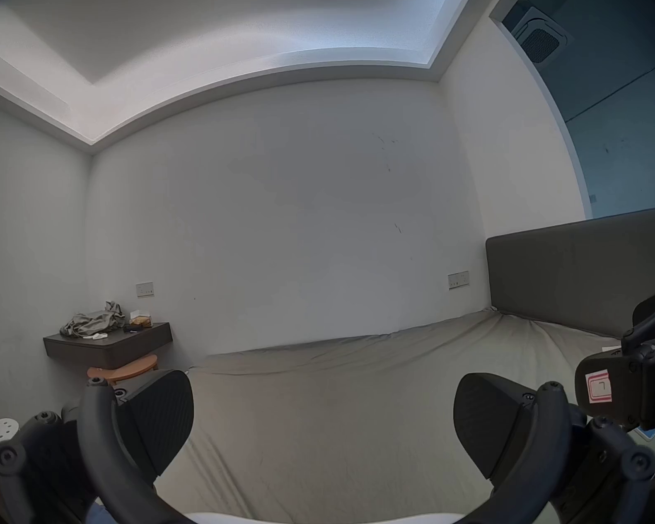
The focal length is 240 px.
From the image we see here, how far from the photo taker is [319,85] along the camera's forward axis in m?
1.45

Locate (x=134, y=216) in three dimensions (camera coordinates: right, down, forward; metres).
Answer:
(-1.471, -0.344, 1.382)

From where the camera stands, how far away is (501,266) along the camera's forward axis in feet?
4.20

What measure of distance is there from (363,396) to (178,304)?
1.32 m

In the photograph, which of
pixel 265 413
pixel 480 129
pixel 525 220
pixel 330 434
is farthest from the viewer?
pixel 480 129

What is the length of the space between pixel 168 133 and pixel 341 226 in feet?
5.13

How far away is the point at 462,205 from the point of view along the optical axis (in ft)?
4.79

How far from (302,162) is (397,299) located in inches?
41.93

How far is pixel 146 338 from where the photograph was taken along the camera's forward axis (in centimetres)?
111.2

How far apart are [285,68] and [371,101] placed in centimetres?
67.4

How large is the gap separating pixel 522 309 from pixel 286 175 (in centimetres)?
170.0

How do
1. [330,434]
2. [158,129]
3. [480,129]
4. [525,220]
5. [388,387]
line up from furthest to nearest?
[158,129] > [480,129] > [525,220] > [388,387] > [330,434]

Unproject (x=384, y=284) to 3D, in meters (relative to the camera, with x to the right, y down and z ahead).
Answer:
(0.353, 0.142, 1.432)

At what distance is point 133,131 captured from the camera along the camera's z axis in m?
1.36

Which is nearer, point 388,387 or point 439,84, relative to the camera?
point 388,387

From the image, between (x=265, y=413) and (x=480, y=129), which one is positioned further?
(x=480, y=129)

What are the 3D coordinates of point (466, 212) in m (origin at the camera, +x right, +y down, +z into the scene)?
(0.982, -0.347, 1.458)

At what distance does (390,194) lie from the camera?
144.6 centimetres

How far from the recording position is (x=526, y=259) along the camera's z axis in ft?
3.38

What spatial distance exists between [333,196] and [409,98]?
105.1 cm

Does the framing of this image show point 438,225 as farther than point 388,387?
Yes

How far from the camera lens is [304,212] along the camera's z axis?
1.43 meters

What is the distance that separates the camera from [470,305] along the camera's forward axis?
1444 millimetres
